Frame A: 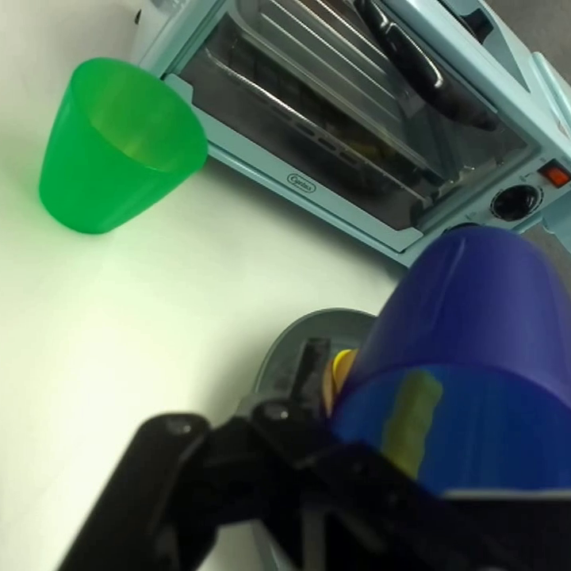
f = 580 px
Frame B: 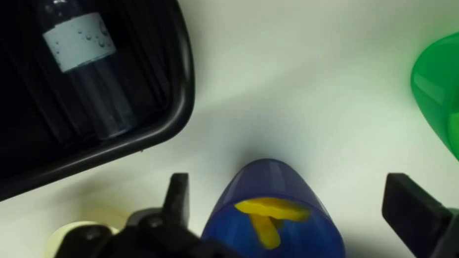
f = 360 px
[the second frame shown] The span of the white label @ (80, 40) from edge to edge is 3.6 cm.
